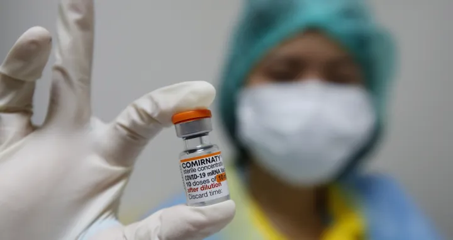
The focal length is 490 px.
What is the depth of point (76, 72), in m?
0.218
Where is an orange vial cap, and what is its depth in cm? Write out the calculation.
Location: (190, 116)
Edges: (172, 119), (210, 112)
Size in the image = sqrt((210 - 172)^2 + (119 - 112)^2) = 39 px
Real size ≈ 1.5 cm
Depth = focal length * real size / size in the image = 490 * 1.5 / 39 = 18.8 cm
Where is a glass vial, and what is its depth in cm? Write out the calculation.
Location: (201, 159)
Edges: (189, 111), (209, 203)
Size in the image = sqrt((209 - 189)^2 + (203 - 111)^2) = 94 px
Real size ≈ 3.5 cm
Depth = focal length * real size / size in the image = 490 * 3.5 / 94 = 18.2 cm
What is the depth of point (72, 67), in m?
0.218
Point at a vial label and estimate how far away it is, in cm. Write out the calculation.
Location: (204, 177)
Edges: (204, 155), (204, 201)
Size in the image = 201 - 155 = 46 px
Real size ≈ 1.7 cm
Depth = focal length * real size / size in the image = 490 * 1.7 / 46 = 18.1 cm
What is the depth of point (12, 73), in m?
0.203
